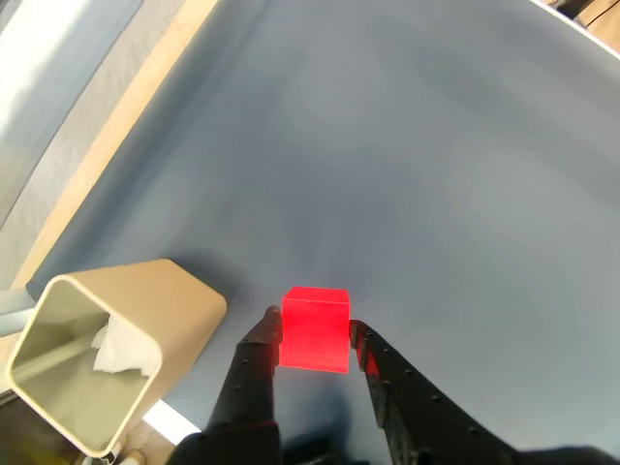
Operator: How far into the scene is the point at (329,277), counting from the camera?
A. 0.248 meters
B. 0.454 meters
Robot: A
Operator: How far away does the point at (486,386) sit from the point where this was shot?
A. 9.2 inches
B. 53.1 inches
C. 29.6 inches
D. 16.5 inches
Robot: A
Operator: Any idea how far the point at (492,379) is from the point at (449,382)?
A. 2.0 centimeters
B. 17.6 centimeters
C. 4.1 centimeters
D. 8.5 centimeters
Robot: C
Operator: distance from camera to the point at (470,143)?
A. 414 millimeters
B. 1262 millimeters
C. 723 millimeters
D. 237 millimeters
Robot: D
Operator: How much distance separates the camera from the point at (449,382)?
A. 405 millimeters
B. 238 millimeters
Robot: B
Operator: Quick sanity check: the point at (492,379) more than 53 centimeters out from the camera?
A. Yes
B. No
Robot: B
